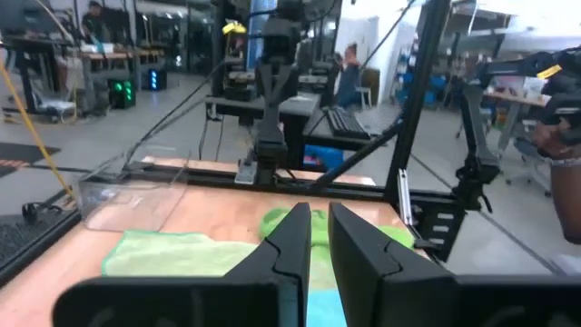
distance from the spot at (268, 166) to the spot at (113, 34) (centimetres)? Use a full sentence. Going straight from the spot at (268, 166) to the spot at (113, 34) covers 451.3 centimetres.
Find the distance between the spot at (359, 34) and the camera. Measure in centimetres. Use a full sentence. Along the camera's viewing axis, the spot at (359, 34) is 379.1 centimetres out.
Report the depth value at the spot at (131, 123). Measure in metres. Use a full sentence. The spot at (131, 123) has a depth from the camera of 3.709 metres.
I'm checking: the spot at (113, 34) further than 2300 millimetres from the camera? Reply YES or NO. YES.
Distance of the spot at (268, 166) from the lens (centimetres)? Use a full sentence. The spot at (268, 166) lies at roughly 80.6 centimetres from the camera.
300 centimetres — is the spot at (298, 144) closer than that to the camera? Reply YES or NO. YES.
